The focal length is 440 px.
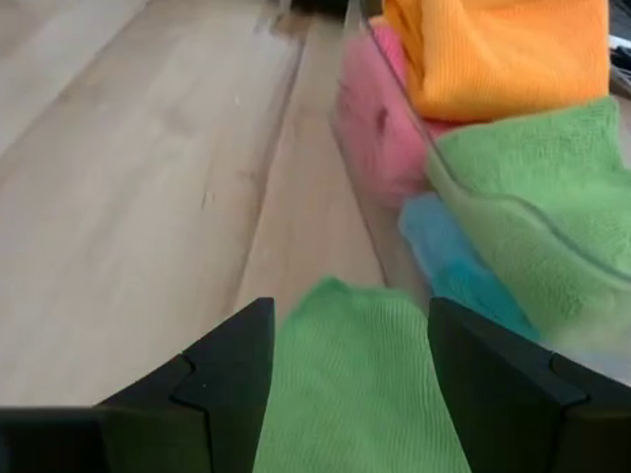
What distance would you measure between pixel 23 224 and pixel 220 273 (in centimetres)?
9.5

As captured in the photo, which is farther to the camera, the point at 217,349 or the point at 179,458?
the point at 217,349

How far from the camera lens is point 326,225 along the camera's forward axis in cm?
25.1

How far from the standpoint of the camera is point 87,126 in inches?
10.22

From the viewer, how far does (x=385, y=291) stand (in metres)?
0.198

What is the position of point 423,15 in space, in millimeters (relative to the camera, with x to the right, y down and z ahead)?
(57, -117, 234)

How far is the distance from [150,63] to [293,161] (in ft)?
0.436

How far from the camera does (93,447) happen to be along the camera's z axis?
0.035 metres

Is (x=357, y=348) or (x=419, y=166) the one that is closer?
(x=357, y=348)

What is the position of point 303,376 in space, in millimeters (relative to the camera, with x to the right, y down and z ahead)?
(-5, 57, 181)

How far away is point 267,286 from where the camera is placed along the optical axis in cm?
21.7

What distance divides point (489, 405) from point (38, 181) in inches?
9.27

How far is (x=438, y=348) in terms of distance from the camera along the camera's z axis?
0.328ft

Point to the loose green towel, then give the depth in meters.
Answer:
(360, 386), 0.180 meters

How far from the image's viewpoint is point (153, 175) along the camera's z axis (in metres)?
0.246

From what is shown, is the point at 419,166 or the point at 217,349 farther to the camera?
the point at 419,166

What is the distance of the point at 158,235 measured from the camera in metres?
0.222

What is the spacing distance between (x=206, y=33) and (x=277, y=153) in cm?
15.0
